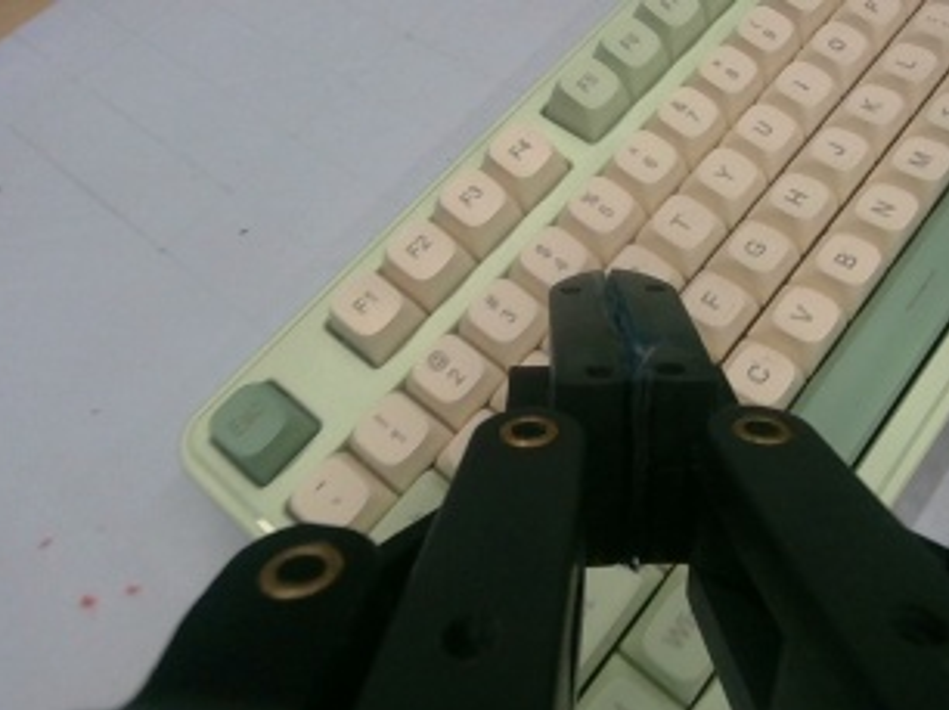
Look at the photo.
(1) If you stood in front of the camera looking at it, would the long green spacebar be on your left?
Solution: yes
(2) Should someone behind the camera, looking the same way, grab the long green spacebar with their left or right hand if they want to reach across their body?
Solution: left
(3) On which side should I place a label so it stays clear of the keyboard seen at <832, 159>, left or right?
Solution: left
